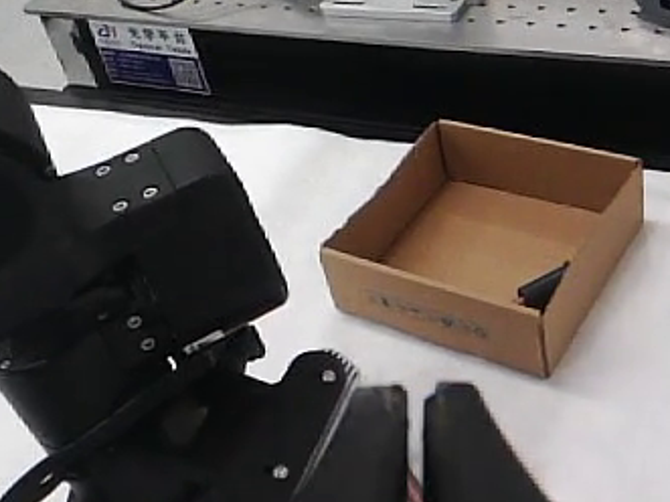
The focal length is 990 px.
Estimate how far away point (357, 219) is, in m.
0.616
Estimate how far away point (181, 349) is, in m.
0.337
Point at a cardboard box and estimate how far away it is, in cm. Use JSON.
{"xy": [454, 306], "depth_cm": 55.0}
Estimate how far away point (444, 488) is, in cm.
9.5
